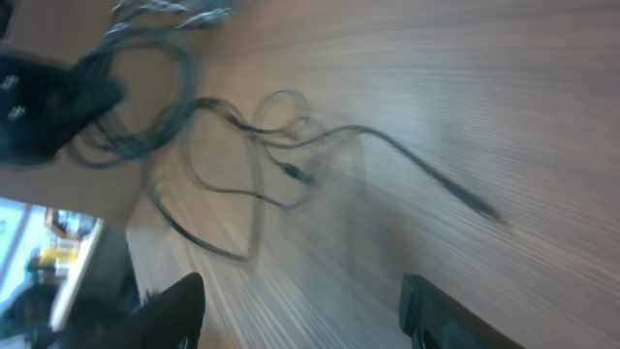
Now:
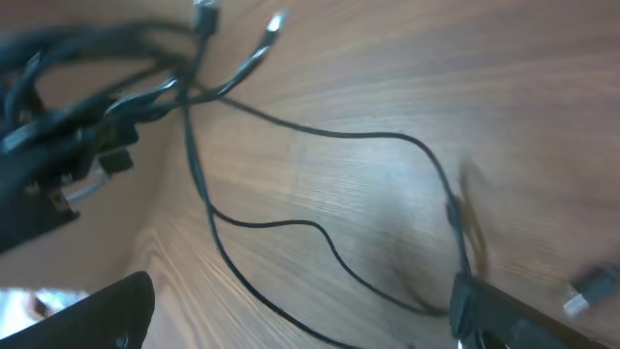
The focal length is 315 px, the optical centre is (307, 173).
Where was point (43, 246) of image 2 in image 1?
[57, 169]
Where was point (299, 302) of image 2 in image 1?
[311, 271]
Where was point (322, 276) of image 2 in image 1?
[341, 247]
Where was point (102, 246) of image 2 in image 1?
[115, 177]
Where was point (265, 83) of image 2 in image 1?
[301, 19]
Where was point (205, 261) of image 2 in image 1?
[215, 208]
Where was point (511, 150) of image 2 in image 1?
out of view
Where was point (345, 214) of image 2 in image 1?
[379, 182]
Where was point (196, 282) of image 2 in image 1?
[203, 228]
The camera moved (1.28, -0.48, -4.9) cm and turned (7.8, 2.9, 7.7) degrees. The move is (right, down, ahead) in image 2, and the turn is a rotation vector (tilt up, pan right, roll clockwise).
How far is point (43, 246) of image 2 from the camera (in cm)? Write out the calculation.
Same point in image 1: (57, 169)
Lens distortion: small
Without the rotation = (57, 169) rotated by (-7.8, -2.9, -7.7) degrees = (31, 250)
Disparity in x = 31 - 43 = -12 px
Pixels from centre = 31 - 307 = -276 px
Depth = (focal length * move right - pixels from centre * move ahead) / disparity = (315 * 1.28 - (-276) * (-4.9)) / (-12) = (403.2 - 1352.4) / (-12) = -949.2 / (-12) = 79.1 cm
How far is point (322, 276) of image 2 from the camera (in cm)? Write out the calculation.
Same point in image 1: (341, 247)
Lens distortion: small
Without the rotation = (341, 247) rotated by (-7.8, -2.9, -7.7) degrees = (339, 289)
Disparity in x = 339 - 322 = 17 px
Pixels from centre = 339 - 307 = 32 px
Depth = (focal length * move right - pixels from centre * move ahead) / disparity = (315 * 1.28 - 32 * (-4.9)) / 17 = (403.2 - (-156.8)) / 17 = 560 / 17 = 32.9 cm
